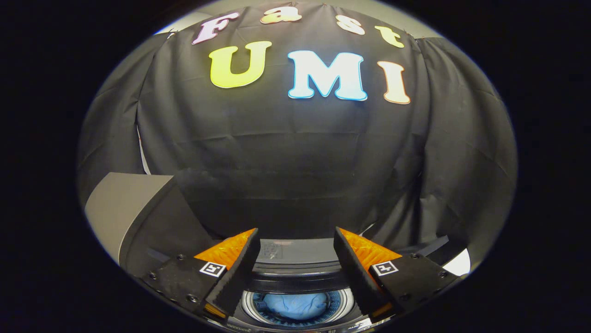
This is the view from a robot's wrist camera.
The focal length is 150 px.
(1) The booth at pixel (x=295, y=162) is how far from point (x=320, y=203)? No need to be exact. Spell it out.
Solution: twenty-nine centimetres
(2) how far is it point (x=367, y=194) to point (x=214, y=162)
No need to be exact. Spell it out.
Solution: eighty-one centimetres
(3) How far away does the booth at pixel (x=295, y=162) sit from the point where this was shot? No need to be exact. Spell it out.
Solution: sixty-seven centimetres
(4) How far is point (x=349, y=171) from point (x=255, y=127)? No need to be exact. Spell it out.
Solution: forty-nine centimetres
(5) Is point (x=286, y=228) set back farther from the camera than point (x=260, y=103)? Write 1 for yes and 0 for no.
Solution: 1
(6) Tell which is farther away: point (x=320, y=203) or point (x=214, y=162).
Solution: point (x=320, y=203)
